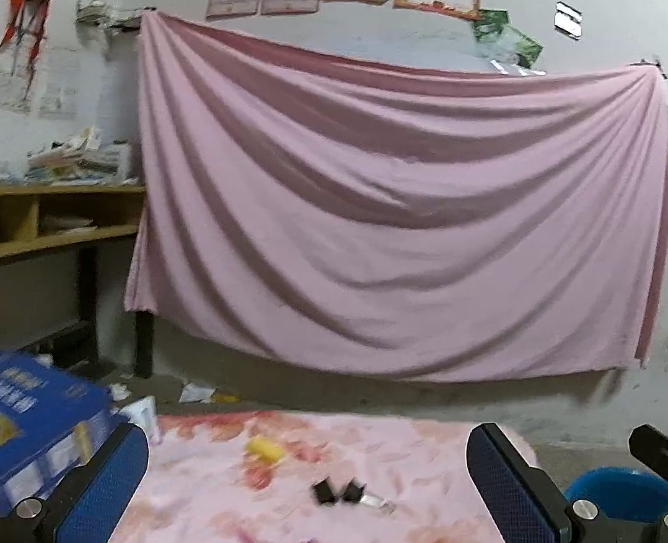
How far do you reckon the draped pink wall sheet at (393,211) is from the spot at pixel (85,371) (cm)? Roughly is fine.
124 centimeters
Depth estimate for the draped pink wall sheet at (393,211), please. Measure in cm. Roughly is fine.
108 centimeters
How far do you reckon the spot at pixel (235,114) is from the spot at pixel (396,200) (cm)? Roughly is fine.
54 centimeters
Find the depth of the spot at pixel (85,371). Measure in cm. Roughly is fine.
118 centimeters
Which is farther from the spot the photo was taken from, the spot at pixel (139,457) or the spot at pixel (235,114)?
The spot at pixel (235,114)
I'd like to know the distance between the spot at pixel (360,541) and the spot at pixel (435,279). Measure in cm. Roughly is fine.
93 centimeters
